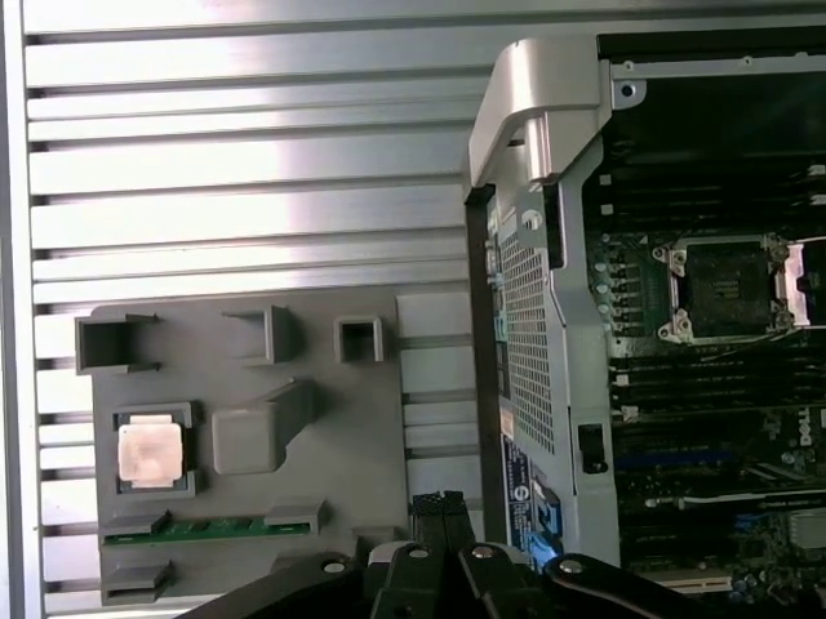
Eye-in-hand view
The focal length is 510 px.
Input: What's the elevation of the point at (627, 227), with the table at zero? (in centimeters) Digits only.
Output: 2.0
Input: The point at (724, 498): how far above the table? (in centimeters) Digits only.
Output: 8.6
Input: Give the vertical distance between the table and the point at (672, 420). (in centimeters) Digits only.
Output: 1.7
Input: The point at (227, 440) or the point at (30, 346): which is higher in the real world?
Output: point at (227, 440)
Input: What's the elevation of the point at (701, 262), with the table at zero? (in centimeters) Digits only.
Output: 2.1
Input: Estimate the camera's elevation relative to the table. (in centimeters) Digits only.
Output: 37.0
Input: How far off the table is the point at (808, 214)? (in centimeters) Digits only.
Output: 2.3
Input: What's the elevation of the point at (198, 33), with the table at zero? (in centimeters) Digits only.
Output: 0.0
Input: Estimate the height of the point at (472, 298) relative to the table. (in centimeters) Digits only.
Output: 1.6
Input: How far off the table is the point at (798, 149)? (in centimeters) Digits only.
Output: 3.2
